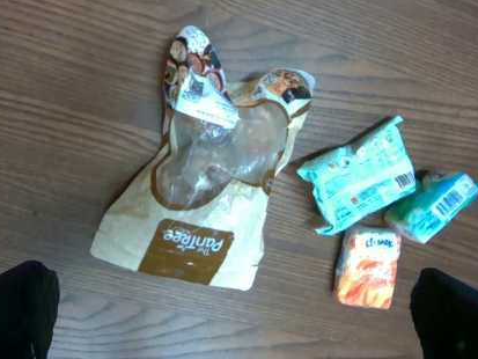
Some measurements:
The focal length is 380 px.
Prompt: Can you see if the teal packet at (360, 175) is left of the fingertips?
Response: No.

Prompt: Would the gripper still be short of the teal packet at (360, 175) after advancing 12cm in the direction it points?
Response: Yes.

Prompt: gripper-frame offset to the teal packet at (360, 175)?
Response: Right 12.1cm, down 10.3cm, forward 23.6cm.

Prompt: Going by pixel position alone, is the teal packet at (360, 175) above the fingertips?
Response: Yes.

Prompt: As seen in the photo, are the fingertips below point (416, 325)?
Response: No.

